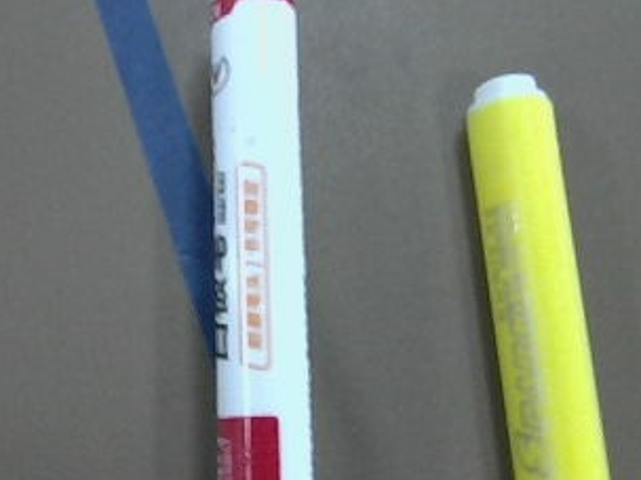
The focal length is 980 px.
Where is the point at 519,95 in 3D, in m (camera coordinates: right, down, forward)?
(0.037, -0.027, 0.186)

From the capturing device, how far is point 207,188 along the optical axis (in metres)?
0.187

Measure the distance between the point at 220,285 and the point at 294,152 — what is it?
0.026m

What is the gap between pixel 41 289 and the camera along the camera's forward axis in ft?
0.583

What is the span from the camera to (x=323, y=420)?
180 mm

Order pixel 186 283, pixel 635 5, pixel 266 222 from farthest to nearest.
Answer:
pixel 635 5, pixel 186 283, pixel 266 222

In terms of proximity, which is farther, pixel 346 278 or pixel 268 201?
pixel 346 278

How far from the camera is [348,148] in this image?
0.634 feet

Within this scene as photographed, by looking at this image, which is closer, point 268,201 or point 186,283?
point 268,201

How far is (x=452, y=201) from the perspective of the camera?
19.4 cm

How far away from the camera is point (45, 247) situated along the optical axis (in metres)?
0.180

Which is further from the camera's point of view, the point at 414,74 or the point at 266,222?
the point at 414,74

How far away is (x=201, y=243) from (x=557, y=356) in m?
0.066

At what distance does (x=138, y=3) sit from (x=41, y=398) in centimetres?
8.1

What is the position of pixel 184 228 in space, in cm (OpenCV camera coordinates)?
(-2.6, -0.2, 18.5)

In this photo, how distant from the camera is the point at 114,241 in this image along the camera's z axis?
7.16 inches

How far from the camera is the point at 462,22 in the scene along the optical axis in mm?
204

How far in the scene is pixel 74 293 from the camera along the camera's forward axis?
0.586 ft

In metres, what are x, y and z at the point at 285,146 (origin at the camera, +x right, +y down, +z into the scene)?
(-0.006, -0.016, 0.165)

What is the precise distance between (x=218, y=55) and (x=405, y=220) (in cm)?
4.9

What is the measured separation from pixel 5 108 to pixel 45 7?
23 millimetres

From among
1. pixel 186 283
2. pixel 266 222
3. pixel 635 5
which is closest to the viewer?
pixel 266 222

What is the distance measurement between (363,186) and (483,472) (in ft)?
0.186
